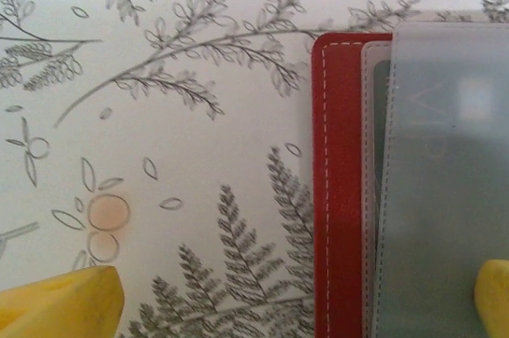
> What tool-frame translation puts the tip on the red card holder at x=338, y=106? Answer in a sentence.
The fingertips will meet the red card holder after a gripper-frame move of 10 mm right, 39 mm up and 24 mm forward.
